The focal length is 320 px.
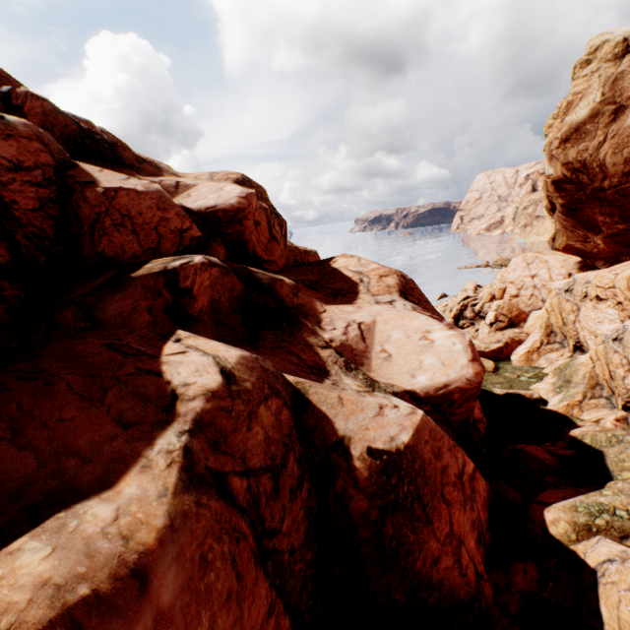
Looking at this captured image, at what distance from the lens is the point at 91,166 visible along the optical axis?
15438 mm

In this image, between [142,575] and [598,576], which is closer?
[142,575]

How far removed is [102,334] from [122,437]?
4908mm

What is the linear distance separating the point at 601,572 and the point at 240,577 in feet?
37.0

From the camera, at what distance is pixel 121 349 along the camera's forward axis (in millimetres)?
8961

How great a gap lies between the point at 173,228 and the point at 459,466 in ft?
51.8

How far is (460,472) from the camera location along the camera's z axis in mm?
10562

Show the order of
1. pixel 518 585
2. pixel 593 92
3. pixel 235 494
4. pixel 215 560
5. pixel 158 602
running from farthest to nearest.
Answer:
pixel 593 92 > pixel 518 585 > pixel 235 494 > pixel 215 560 > pixel 158 602

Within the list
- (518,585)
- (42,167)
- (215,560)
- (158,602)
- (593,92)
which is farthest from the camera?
(593,92)

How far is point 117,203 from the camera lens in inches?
554

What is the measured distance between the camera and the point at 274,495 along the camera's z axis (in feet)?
24.6

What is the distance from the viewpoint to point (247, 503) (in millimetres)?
6840

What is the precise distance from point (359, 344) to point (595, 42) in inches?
3252

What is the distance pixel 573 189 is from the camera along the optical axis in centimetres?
2570

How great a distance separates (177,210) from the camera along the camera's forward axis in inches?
626

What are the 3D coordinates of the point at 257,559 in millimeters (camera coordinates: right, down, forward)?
(-1191, 5060, 6516)

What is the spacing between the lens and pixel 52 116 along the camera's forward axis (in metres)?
18.1

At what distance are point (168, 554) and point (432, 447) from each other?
8.17 m

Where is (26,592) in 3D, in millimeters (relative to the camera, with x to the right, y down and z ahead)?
(-3192, 3062, 3480)

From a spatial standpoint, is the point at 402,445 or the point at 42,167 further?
the point at 42,167

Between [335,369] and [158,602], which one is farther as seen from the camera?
[335,369]

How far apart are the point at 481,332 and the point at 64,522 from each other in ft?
140

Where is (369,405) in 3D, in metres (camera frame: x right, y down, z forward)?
(1.79, 2.95, 10.31)
